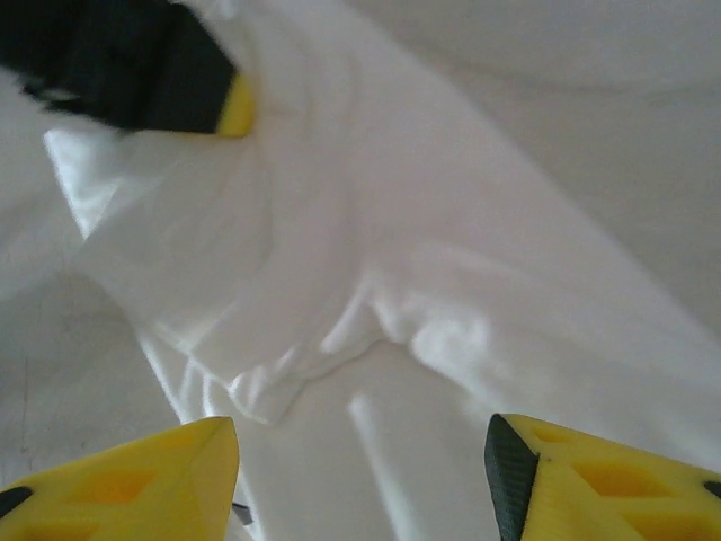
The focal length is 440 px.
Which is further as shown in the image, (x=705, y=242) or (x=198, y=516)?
(x=705, y=242)

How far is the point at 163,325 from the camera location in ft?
0.803

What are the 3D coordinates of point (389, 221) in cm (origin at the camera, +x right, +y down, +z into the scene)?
(1.8, -2.7, 23.6)

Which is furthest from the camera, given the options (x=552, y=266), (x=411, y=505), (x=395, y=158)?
(x=395, y=158)

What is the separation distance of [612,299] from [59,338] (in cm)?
29.7

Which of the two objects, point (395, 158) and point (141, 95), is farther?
point (395, 158)

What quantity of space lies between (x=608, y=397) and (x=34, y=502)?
0.190m

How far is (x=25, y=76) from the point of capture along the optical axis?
167 millimetres

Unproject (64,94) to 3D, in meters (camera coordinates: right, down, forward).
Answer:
(-0.114, -0.070, 0.173)

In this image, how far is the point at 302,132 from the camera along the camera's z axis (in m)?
0.277

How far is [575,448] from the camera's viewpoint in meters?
0.074

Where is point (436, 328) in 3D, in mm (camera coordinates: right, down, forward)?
(38, 26, 207)

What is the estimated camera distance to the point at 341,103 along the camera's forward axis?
27.9 cm

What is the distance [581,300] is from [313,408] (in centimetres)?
13.1

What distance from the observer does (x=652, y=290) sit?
190mm

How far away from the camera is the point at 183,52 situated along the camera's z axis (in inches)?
7.76

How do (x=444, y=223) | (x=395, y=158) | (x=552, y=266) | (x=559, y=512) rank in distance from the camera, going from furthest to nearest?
1. (x=395, y=158)
2. (x=444, y=223)
3. (x=552, y=266)
4. (x=559, y=512)

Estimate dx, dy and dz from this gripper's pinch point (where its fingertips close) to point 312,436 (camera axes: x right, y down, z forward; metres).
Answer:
(-0.021, 0.040, 0.108)

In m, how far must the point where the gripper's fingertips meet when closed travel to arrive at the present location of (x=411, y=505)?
0.108

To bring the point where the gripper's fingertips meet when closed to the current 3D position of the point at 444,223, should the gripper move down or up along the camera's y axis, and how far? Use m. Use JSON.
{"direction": "up", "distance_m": 0.060}

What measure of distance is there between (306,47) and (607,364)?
0.889 feet

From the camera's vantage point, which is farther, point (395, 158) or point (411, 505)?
point (395, 158)

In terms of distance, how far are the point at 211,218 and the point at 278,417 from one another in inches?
5.01

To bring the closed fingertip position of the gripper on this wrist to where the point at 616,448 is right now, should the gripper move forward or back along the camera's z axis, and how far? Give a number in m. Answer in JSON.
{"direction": "back", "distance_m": 0.019}

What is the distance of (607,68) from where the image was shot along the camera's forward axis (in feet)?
0.792

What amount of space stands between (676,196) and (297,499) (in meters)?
0.220

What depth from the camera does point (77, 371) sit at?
9.73 inches
